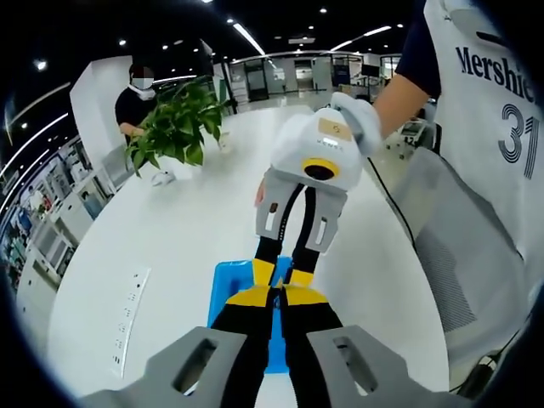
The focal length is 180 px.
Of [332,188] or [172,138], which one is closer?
[332,188]

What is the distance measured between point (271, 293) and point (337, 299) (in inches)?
7.64

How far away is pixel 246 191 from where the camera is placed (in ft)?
1.640

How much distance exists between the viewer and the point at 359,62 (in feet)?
13.493

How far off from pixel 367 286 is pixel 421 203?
0.752ft

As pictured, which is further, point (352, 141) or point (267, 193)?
point (267, 193)

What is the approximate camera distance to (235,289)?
278 millimetres

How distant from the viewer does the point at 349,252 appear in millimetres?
303

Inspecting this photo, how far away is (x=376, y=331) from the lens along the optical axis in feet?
0.599

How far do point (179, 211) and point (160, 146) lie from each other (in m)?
0.214

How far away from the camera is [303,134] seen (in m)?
0.113

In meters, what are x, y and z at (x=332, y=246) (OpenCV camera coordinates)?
(0.109, 0.079, 0.320)

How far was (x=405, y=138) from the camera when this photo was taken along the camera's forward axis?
6.072 ft

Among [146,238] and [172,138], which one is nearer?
[146,238]

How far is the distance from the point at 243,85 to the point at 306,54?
8.036 feet

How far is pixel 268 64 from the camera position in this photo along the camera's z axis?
468.4 centimetres

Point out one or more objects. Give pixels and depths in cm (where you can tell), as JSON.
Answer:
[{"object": "white socket strip", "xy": [125, 320]}, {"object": "leafy green plant", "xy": [174, 127], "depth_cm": 43.0}]

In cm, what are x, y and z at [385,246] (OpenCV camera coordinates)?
(21.4, 8.1, 29.3)
